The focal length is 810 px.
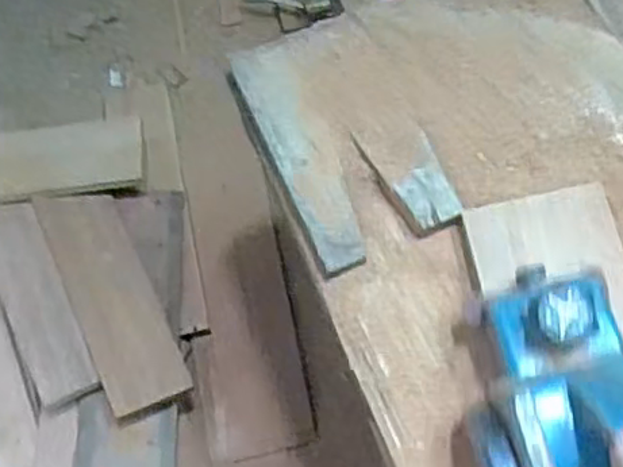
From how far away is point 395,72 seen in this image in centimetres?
65.5

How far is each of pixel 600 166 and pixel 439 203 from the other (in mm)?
136

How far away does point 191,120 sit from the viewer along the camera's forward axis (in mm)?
1303

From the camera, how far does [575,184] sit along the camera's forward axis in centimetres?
62.2

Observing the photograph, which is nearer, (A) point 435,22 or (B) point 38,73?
(A) point 435,22

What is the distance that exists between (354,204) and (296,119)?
8.1cm

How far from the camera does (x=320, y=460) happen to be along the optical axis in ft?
3.719

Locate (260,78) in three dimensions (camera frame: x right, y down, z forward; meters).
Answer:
(-0.041, -0.124, 0.647)

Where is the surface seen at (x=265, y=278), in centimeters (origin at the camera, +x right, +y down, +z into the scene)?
(-6.8, 6.7, 119.7)

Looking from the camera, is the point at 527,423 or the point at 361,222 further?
the point at 361,222

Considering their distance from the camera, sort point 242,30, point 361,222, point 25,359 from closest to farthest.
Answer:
point 361,222 < point 25,359 < point 242,30

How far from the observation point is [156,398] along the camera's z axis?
3.465 ft

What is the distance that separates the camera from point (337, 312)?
607mm

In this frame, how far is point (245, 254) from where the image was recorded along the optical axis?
1221 millimetres

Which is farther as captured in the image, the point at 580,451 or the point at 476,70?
the point at 476,70

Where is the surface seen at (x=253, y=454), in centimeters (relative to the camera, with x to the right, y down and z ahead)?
(-8.3, 31.5, 115.3)

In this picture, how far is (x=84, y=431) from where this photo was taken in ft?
3.546

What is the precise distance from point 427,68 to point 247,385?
0.648m

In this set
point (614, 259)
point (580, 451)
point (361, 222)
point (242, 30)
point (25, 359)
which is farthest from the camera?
point (242, 30)

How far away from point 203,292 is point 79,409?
0.766 feet

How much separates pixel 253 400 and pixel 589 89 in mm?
699

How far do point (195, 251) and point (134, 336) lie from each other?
6.96 inches

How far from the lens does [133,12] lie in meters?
1.376
